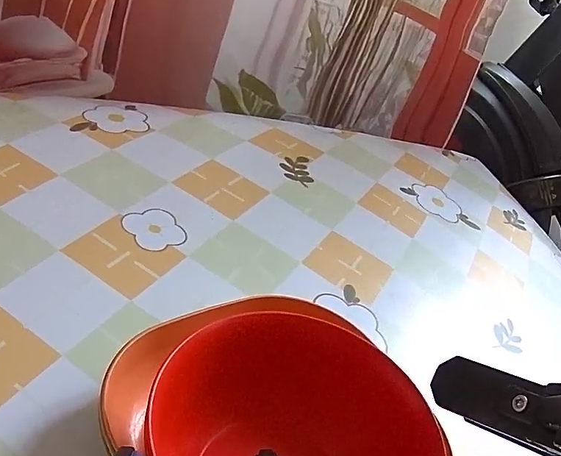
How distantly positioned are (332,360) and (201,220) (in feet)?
0.596

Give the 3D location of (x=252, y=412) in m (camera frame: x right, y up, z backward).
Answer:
(-0.011, -0.077, -0.222)

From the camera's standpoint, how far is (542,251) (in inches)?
21.82

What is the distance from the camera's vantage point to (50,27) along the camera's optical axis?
51.1 centimetres

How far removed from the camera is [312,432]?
0.224 m

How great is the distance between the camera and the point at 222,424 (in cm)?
21.6

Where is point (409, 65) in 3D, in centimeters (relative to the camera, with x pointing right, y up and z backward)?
(18.0, 22.7, -72.2)

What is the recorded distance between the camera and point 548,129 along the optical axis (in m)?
0.779

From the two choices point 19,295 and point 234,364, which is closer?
point 234,364

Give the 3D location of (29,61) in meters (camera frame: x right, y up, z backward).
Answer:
(-0.254, 0.186, -0.519)

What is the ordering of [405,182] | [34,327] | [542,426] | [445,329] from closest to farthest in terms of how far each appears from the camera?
1. [542,426]
2. [34,327]
3. [445,329]
4. [405,182]

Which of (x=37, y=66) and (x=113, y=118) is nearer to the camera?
(x=113, y=118)

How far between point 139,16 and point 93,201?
286mm

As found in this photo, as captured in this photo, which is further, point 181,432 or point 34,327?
point 34,327

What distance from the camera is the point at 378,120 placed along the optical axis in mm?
771

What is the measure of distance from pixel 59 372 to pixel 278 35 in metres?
0.497

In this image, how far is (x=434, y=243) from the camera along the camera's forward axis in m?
0.469

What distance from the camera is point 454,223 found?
51.5 cm

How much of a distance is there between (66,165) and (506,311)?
37.0 centimetres

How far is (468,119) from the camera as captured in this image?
901 mm

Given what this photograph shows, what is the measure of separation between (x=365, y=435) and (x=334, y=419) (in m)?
0.015

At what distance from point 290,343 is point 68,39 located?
0.453 metres

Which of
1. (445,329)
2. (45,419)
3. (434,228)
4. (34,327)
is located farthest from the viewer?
(434,228)
